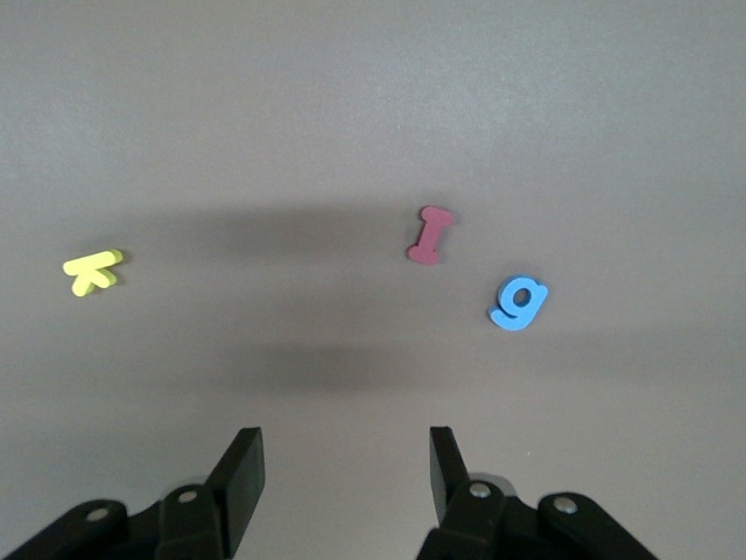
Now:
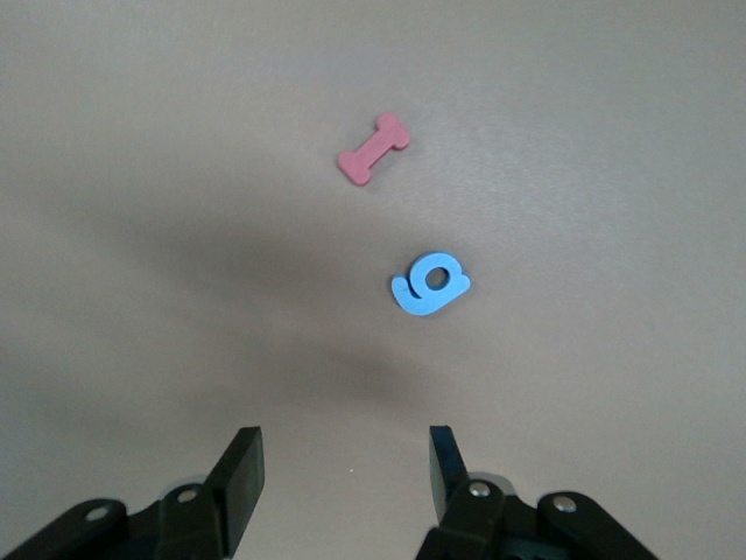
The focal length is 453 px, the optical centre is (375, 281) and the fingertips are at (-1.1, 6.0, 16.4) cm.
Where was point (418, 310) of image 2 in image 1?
[518, 326]
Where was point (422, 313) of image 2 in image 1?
[521, 327]
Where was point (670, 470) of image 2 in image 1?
out of view
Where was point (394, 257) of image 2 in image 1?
[481, 296]
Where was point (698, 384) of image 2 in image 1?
out of view
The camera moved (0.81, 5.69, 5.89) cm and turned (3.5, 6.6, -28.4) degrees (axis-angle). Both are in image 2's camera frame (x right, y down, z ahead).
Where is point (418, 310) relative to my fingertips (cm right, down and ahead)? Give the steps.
Same point in image 1: (518, 326)
Lens distortion: small
With the camera's turn undone = (518, 326) rotated by (-3.5, -6.6, 28.4) degrees = (421, 401)
Shift in y = 401 - 310 = 91 px
Pixels from centre = 401 - 281 = 120 px
Depth = (focal length × move down - pixels from centre × move ahead) / shift = (453 × 5.69 - 120 × 5.89) / 91 = (2577.57 - 706.8) / 91 = 1870.77 / 91 = 20.6 cm
Right of the camera = (x - centre x) × depth / focal length = (418 - 375) × 20.6 / 453 = 2.0 cm
Down from the camera = (y - centre y) × depth / focal length = (310 - 281) × 20.6 / 453 = 1.3 cm
From the fingertips = (right, down, depth) - fingertips = (2.0, 1.3, 20.6) - (-1.1, 6.0, 16.4) = (3.1, -4.7, 4.2) cm
Is that point where the fingertips would close? no
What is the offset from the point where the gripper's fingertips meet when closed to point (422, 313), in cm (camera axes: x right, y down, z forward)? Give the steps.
Same point in image 1: (521, 327)
Lens distortion: small
With the camera's turn undone = (521, 327) rotated by (-3.5, -6.6, 28.4) degrees = (424, 403)
Shift in y = 403 - 313 = 90 px
Pixels from centre = 403 - 281 = 122 px
Depth = (focal length × move down - pixels from centre × move ahead) / shift = (453 × 5.69 - 122 × 5.89) / 90 = (2577.57 - 718.58) / 90 = 1858.99 / 90 = 20.7 cm
Right of the camera = (x - centre x) × depth / focal length = (422 - 375) × 20.7 / 453 = 2.1 cm
Down from the camera = (y - centre y) × depth / focal length = (313 - 281) × 20.7 / 453 = 1.5 cm
From the fingertips = (right, down, depth) - fingertips = (2.1, 1.5, 20.7) - (-1.1, 6.0, 16.4) = (3.2, -4.5, 4.3) cm
Is that point where the fingertips would close? no
